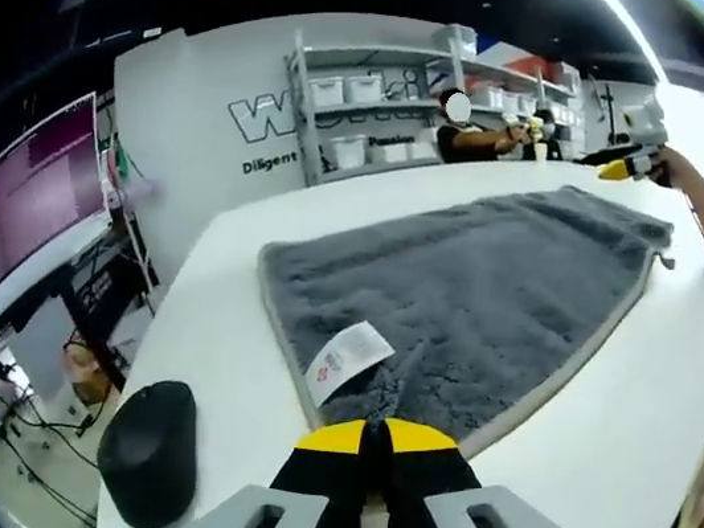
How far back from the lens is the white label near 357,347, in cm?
14.9 centimeters
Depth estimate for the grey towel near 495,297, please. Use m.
0.191 meters
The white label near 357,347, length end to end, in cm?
4.8 centimeters
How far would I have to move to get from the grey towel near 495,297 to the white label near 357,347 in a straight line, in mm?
109 millimeters
